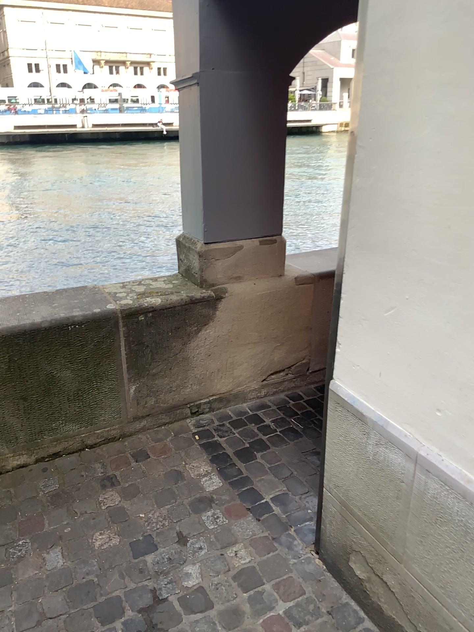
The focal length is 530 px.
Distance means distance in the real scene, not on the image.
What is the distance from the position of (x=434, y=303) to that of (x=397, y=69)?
1.86 ft

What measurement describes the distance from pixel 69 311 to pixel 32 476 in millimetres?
758

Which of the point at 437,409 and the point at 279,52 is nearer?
the point at 437,409

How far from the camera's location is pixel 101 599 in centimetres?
175

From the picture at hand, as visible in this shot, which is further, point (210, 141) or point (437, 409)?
point (210, 141)

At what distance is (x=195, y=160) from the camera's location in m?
2.50

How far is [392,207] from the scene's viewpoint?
4.35ft

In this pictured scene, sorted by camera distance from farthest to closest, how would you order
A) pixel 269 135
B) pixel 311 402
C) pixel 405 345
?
pixel 311 402 > pixel 269 135 > pixel 405 345

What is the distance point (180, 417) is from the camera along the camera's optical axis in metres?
2.75

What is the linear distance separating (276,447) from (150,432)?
2.10 ft

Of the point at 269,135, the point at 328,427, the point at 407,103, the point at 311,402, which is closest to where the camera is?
the point at 407,103

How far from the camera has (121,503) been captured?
2176 millimetres

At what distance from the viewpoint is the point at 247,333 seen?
280cm

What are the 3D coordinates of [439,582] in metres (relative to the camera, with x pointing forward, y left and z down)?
(1.35, -0.52, 0.70)

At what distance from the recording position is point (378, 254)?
1401 millimetres

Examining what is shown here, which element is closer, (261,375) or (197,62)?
(197,62)

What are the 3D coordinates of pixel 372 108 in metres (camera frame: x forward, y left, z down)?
(1.36, -0.35, -0.52)

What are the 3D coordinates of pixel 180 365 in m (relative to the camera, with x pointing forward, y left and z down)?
(2.66, 0.28, 0.29)

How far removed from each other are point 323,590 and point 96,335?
1.39 meters

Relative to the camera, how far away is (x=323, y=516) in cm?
182

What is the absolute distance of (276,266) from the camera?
9.23ft

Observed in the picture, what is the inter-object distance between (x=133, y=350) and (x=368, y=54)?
5.42ft

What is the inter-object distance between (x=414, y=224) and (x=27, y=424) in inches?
74.8
